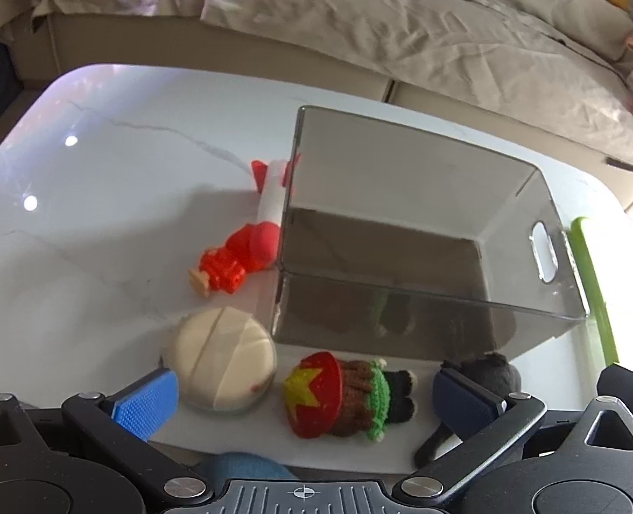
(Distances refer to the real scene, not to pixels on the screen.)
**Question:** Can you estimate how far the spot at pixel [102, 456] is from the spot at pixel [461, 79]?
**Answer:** About 110.0 centimetres.

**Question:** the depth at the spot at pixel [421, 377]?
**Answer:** About 39.2 centimetres.

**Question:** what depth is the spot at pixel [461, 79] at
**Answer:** About 94.3 centimetres.

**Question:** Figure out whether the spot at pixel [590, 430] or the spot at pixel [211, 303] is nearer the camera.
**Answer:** The spot at pixel [590, 430].

